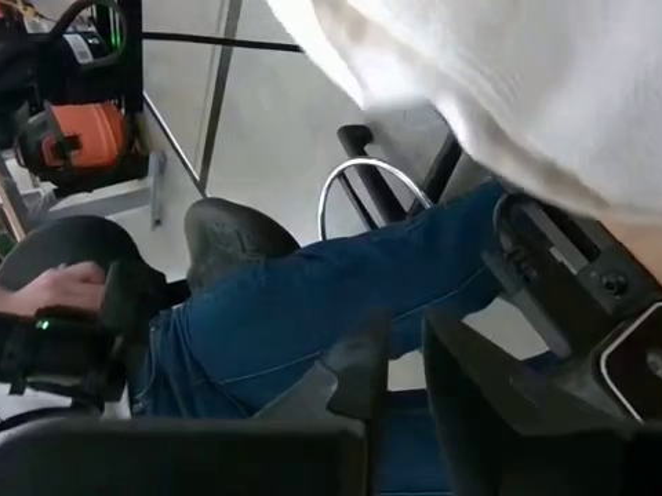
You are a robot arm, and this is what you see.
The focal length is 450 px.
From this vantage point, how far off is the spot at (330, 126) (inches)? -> 52 in
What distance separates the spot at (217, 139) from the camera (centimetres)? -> 195 cm
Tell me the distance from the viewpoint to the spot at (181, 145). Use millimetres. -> 2261 mm
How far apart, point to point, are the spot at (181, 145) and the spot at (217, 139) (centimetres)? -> 40 cm
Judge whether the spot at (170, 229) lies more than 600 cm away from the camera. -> No
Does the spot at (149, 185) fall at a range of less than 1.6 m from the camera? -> No
